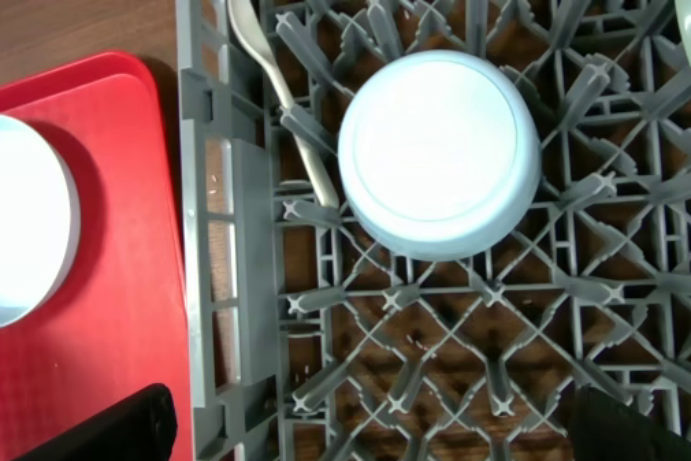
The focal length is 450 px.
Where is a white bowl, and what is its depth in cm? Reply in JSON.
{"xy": [10, 214], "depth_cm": 39.0}
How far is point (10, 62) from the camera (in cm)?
40.3
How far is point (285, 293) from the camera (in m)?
0.33
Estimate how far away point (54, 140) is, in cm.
38.6
